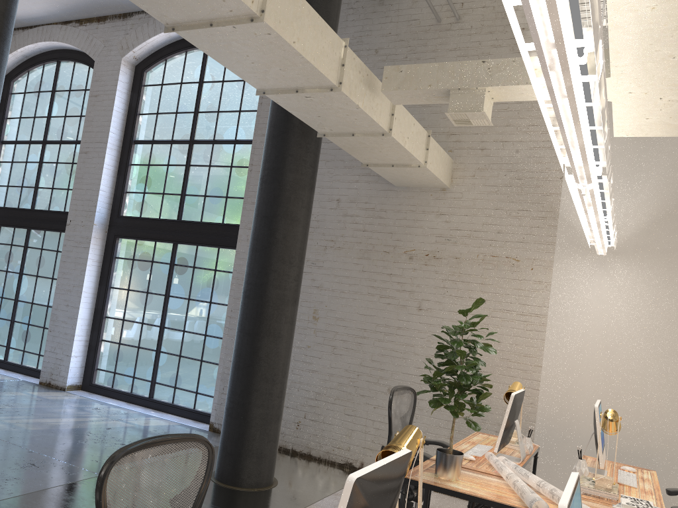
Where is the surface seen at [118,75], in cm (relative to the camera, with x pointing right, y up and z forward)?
(-315, 268, 837)

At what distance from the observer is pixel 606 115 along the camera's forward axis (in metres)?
2.23

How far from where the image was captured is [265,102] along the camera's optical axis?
23.5 ft

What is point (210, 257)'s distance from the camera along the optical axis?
764cm

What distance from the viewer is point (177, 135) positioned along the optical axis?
8.15 m

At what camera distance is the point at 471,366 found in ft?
11.3

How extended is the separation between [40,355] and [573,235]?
7603mm

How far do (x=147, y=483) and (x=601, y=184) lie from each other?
8.49 ft

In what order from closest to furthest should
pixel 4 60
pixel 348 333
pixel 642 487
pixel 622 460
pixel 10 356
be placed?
pixel 4 60
pixel 642 487
pixel 622 460
pixel 348 333
pixel 10 356

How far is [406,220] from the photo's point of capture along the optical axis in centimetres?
617

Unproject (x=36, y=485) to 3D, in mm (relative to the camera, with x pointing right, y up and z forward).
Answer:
(-2290, -1690, 4448)

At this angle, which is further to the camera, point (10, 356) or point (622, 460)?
point (10, 356)

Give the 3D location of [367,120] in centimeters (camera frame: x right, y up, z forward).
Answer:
(20, 103, 422)

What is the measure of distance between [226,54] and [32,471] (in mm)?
3682

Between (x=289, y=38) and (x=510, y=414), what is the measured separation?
9.16 feet

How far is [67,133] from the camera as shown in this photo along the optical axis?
916 centimetres

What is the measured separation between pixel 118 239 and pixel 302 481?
4682 mm

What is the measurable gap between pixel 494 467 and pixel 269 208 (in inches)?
112

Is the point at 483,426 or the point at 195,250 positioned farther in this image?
the point at 195,250

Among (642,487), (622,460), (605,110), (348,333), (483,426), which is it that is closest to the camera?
(605,110)

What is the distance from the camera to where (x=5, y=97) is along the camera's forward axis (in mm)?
9864

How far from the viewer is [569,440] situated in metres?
5.23

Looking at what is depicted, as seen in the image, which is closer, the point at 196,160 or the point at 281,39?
the point at 281,39
